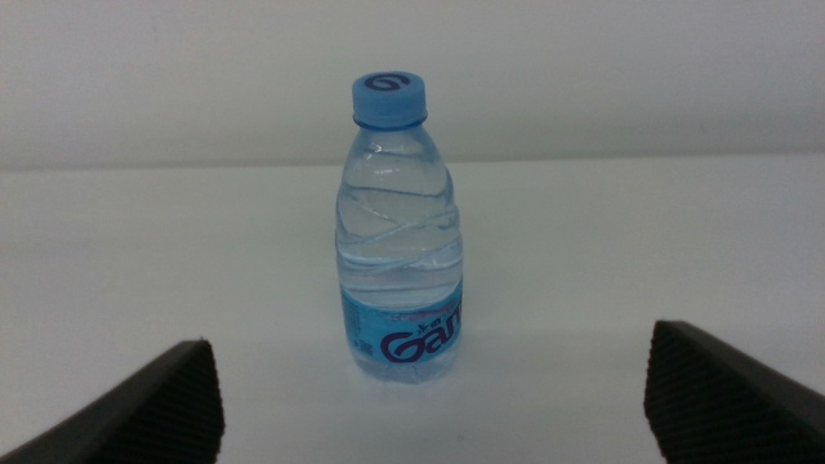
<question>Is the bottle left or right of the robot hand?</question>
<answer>left</answer>
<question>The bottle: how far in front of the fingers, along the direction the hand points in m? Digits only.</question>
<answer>0.143</answer>
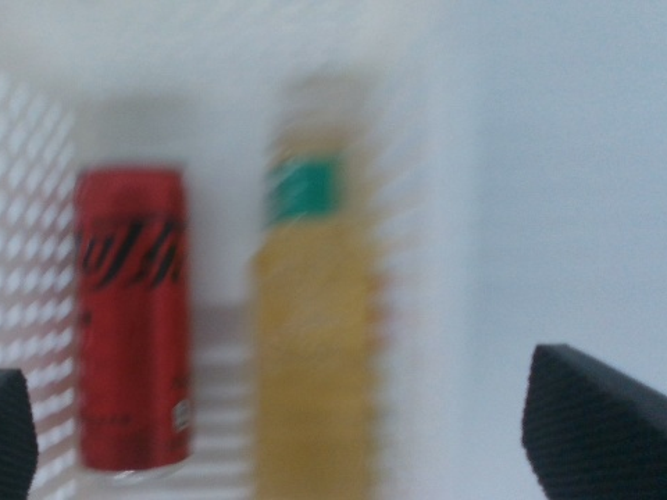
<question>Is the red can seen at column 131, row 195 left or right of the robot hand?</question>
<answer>left</answer>
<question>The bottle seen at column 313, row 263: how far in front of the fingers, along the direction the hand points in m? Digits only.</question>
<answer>0.156</answer>
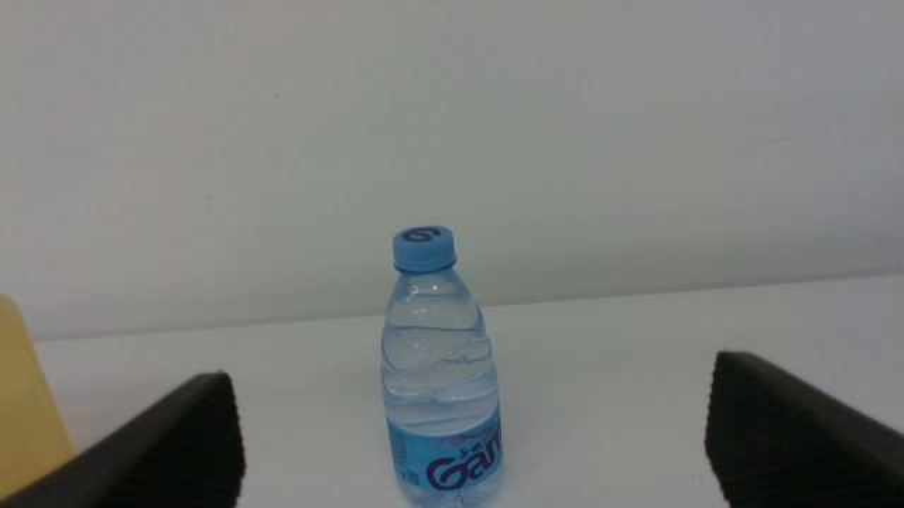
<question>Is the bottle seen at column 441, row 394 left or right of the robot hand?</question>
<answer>left</answer>
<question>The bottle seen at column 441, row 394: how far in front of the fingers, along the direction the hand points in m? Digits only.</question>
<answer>0.179</answer>
